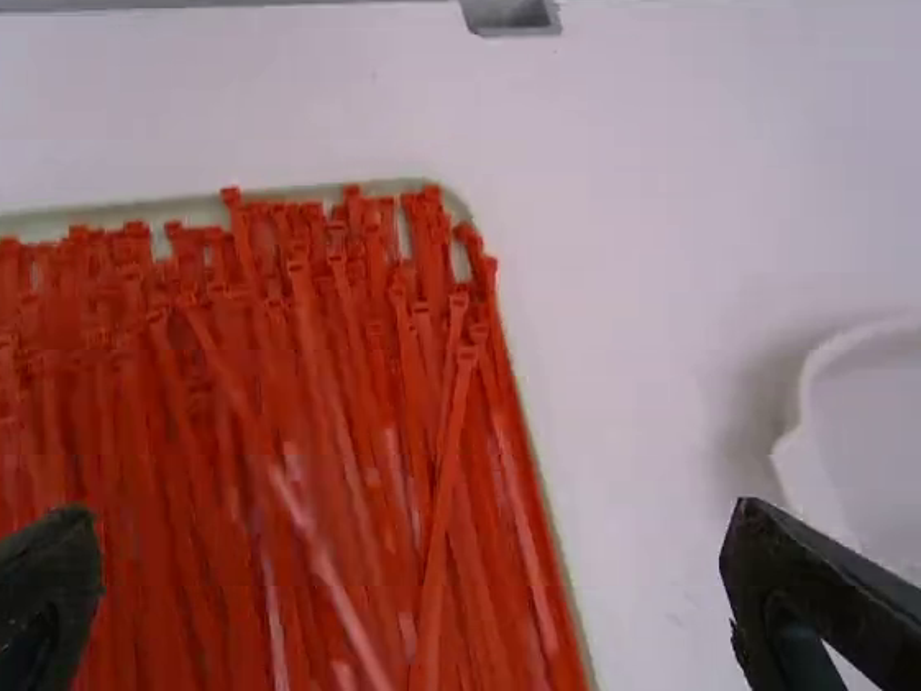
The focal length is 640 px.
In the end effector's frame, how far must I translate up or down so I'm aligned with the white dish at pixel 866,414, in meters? 0.142 m down.
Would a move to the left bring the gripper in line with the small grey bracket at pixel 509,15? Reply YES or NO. NO.
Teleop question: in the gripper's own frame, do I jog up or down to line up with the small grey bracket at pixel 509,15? Up.
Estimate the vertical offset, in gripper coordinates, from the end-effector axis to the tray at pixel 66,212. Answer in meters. 0.022 m down.
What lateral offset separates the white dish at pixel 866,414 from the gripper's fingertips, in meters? 0.258 m right.
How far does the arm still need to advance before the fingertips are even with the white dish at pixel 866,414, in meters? 0.225 m.
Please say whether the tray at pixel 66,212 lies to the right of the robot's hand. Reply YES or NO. NO.
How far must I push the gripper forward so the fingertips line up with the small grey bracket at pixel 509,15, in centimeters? 41.3 cm.
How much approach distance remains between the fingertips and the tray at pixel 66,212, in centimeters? 22.3 cm.
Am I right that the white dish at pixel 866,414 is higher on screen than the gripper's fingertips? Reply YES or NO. YES.
